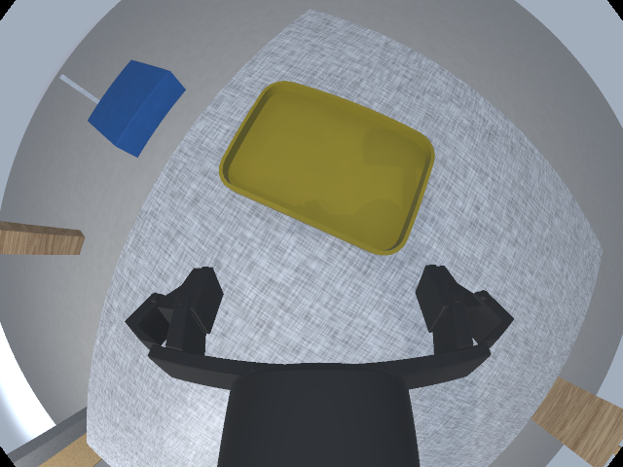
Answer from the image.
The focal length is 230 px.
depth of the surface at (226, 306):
283mm
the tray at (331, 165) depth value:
287mm
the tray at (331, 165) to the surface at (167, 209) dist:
238mm
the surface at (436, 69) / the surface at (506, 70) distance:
1906mm
